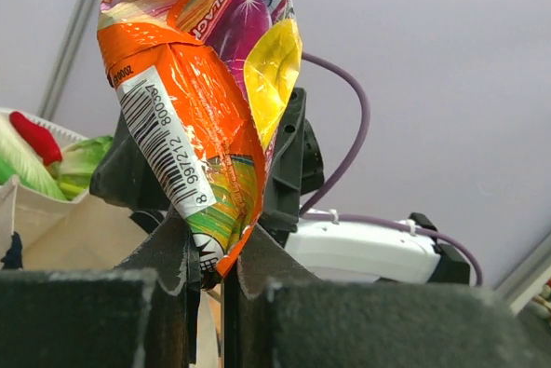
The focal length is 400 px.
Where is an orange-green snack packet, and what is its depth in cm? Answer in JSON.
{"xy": [199, 36], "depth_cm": 10.0}
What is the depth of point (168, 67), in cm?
9.3
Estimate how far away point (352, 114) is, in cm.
77.7
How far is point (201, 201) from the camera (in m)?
0.09
